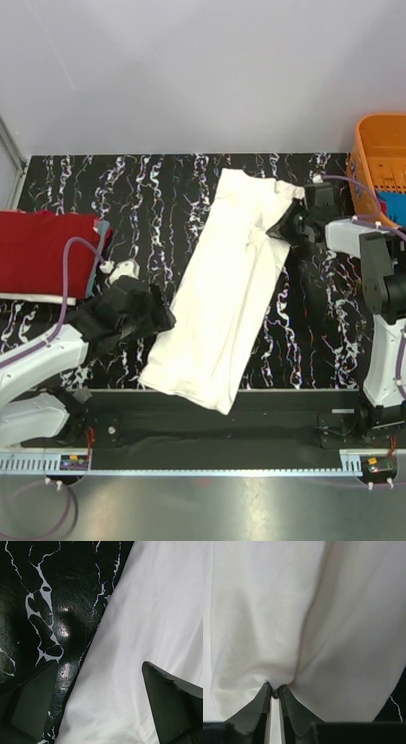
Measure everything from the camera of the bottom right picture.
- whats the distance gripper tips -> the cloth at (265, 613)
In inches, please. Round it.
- Approximately 2 in.
